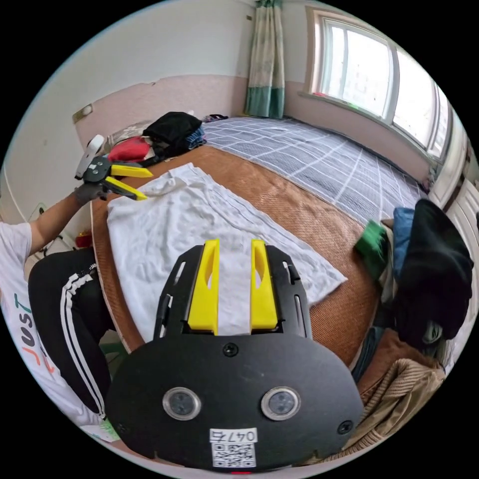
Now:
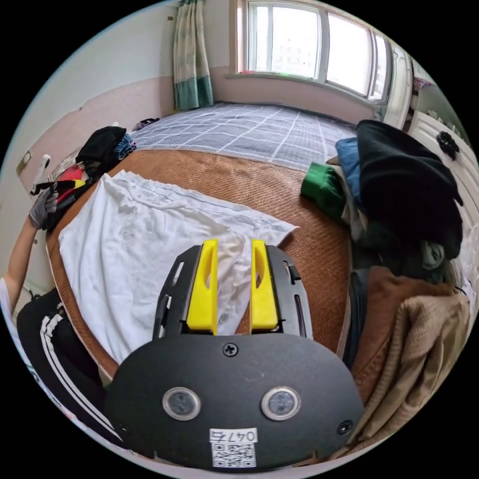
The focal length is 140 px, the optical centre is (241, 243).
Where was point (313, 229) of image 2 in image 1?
[355, 283]
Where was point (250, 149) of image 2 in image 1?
[317, 185]
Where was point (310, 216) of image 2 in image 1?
[356, 270]
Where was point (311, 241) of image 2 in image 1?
[350, 292]
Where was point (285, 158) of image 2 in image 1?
[346, 204]
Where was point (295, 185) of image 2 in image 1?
[350, 236]
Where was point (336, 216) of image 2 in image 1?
[375, 276]
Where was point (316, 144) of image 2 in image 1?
[374, 194]
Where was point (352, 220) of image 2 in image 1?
[386, 284]
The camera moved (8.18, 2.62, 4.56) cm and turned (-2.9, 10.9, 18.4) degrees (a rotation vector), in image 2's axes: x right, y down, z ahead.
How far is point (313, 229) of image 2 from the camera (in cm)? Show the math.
Same point in image 1: (355, 283)
Lens distortion: too large to triangulate
Depth ≈ 26.2 cm
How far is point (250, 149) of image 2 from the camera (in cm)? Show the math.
Same point in image 1: (317, 185)
Lens distortion: too large to triangulate
Depth ≈ 45.5 cm
